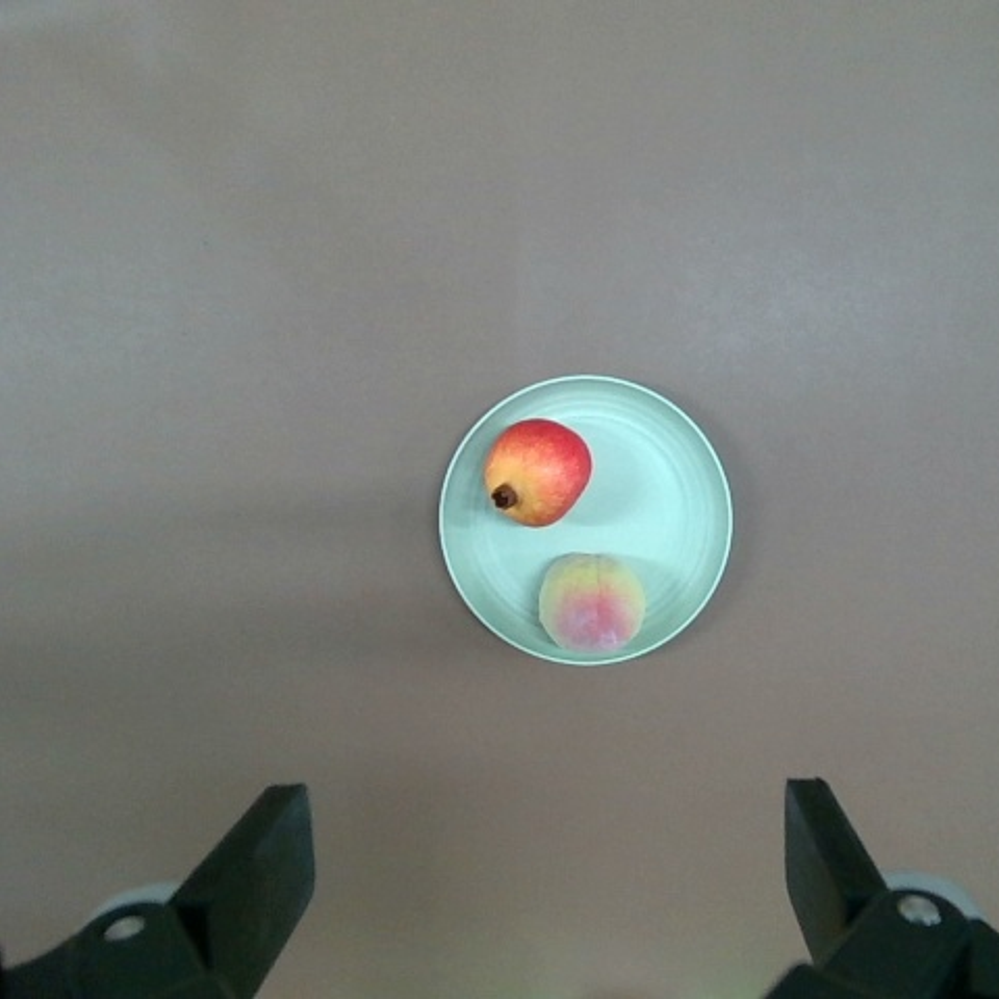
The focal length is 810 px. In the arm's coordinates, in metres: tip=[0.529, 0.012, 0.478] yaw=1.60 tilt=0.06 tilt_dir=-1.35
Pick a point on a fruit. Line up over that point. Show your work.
Fruit: at (540, 463)
Going straight down, the gripper lands at: (620, 501)
Offset right in the picture ≈ -0.052 m
Offset up in the picture ≈ 0.037 m
Picture right, in the arm's axes = (cos(yaw), sin(yaw)) = (cos(1.60), sin(1.60)) = (-0.029, 1.000)
Picture up, in the arm's axes = (-sin(yaw), cos(yaw)) = (-1.000, -0.029)
Move = offset right × picture right + offset up × picture up = -0.052 × (-0.029, 1.000) + 0.037 × (-1.000, -0.029) = (-0.035, -0.053) m
Target = tip + move = (0.529, 0.012) + (-0.035, -0.053) = (0.494, -0.041) m
Length of the move = √((-0.035)² + (-0.053)²) = 0.064 m
Already lined up (within 0.02 m)? 0.064 ≥ 0.02, so no
